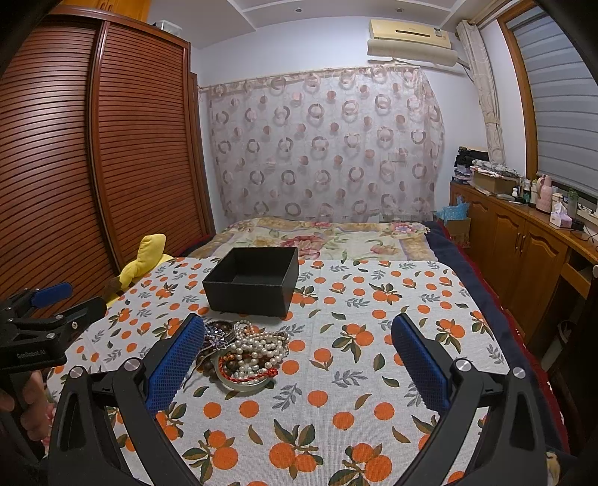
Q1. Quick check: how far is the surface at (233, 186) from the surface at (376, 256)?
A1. 1.76 metres

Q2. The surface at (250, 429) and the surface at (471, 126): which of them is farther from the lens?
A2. the surface at (471, 126)

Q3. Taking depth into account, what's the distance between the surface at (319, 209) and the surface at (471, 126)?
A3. 1.85 metres

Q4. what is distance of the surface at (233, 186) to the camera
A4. 2.29 metres

